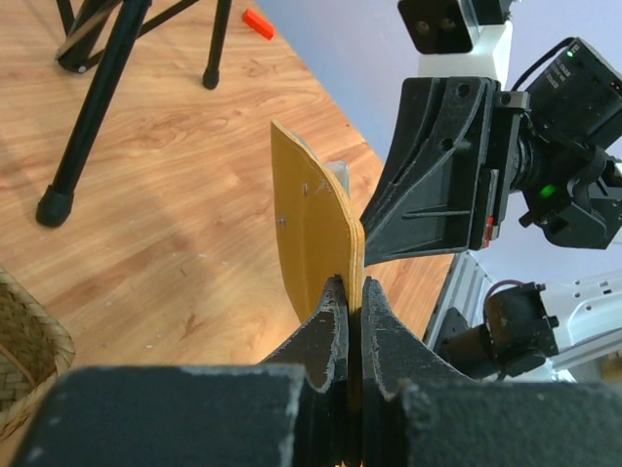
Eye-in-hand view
| the woven tray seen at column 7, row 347 lateral offset from the gripper axis | 19.5 cm left. |
| the woven tray offset from the jaw tips along pointing direction | 1.7 cm. |
